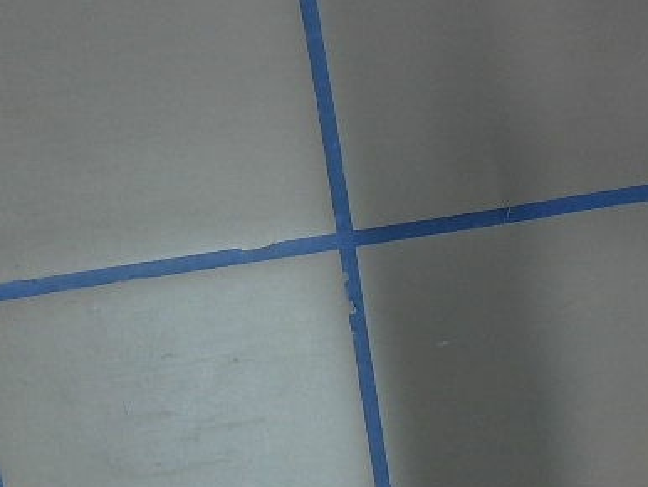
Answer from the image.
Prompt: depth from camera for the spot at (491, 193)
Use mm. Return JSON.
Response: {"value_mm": 467}

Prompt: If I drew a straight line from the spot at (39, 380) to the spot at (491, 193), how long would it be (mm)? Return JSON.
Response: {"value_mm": 299}

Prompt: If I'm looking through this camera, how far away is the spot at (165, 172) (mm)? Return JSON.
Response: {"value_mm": 471}

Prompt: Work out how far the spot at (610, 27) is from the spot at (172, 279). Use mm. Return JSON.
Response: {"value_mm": 301}

